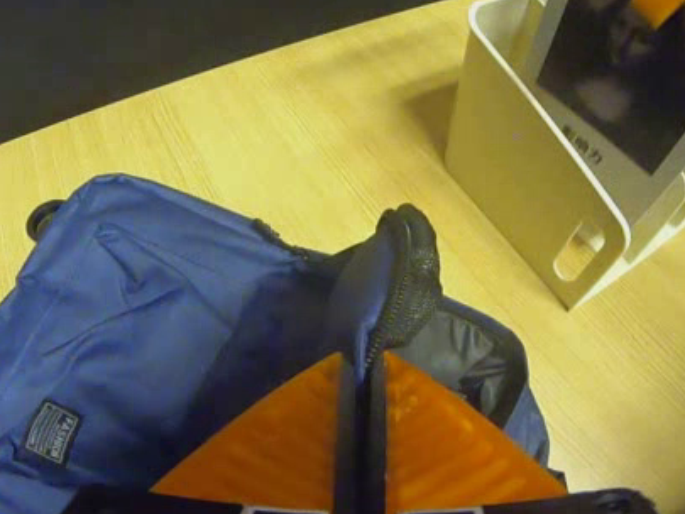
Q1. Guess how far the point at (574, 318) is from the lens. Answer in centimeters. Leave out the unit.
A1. 46.0

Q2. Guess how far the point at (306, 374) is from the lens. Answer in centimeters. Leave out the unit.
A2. 13.6

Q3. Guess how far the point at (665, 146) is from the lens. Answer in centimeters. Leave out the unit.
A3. 32.4

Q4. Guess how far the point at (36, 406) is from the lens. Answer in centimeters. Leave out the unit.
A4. 30.3

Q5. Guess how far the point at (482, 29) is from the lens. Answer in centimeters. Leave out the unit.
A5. 40.5

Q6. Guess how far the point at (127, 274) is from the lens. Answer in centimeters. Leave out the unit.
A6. 35.4

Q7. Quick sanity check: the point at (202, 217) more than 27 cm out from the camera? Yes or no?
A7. yes

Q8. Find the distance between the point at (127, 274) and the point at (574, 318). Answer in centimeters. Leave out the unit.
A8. 37.3

